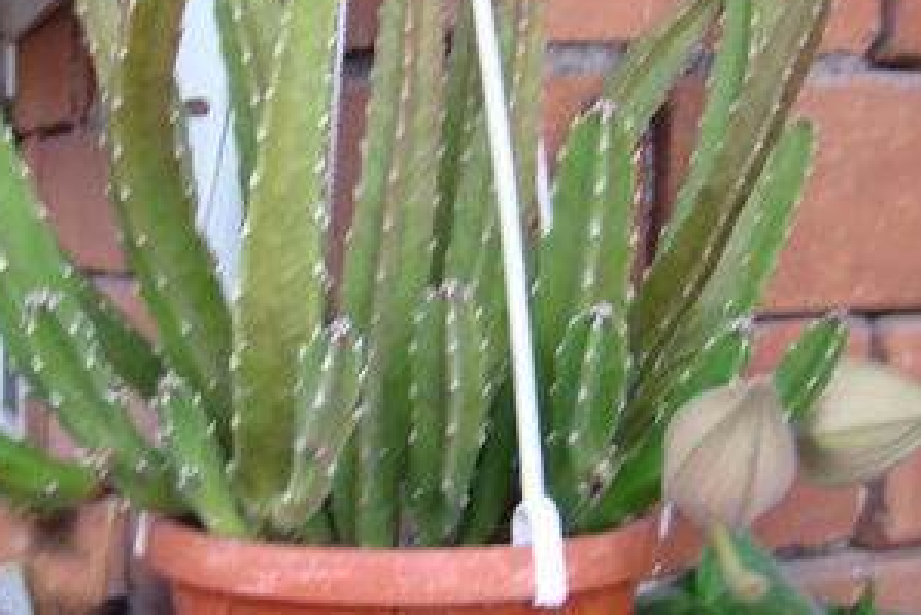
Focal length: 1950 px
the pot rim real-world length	121 millimetres.
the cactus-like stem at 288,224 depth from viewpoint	462 millimetres.
